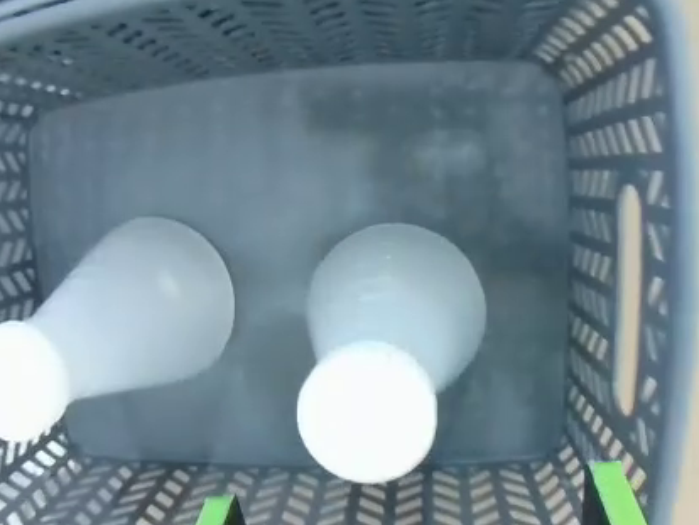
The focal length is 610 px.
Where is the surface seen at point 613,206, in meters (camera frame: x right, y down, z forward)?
(0.100, -0.023, 0.218)

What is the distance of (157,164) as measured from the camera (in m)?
0.302

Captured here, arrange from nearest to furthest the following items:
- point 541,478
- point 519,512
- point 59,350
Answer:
point 59,350 → point 519,512 → point 541,478

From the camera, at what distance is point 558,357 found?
292mm

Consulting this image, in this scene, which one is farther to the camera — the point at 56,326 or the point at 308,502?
the point at 308,502

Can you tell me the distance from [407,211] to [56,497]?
0.768 feet

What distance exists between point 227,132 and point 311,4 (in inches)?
4.55

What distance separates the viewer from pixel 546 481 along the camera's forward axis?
0.276m

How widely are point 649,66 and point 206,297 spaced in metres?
0.211

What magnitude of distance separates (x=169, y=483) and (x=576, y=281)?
9.10 inches

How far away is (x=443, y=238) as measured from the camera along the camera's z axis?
0.289m

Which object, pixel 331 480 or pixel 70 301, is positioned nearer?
pixel 70 301

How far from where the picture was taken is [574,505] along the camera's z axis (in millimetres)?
250

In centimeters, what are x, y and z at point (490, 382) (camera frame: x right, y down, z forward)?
(7.1, 5.9, 29.7)

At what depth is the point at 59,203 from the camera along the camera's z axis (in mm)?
312

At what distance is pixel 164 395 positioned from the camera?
318 mm

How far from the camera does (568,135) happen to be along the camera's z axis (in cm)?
27.1

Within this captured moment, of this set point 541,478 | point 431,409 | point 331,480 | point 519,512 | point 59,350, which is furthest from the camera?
point 331,480

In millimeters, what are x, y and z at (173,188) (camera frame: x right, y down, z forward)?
(-89, -39, 302)

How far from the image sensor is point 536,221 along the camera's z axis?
284 millimetres

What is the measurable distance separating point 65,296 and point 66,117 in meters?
0.134

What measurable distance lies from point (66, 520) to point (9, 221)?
159 mm
